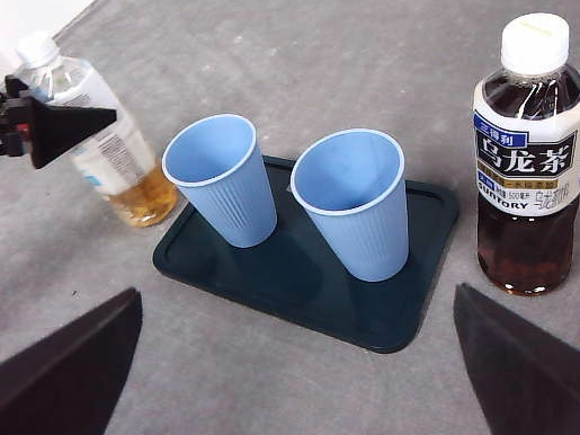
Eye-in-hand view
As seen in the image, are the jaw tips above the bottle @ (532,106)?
no
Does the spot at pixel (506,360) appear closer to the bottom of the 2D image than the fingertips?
yes
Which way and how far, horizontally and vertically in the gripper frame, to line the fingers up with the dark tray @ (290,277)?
left 0.7 centimetres, then down 16.6 centimetres
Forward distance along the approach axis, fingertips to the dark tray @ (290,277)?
27.7 centimetres
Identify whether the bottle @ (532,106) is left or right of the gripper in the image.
right
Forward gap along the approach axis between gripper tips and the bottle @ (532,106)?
15.1 centimetres
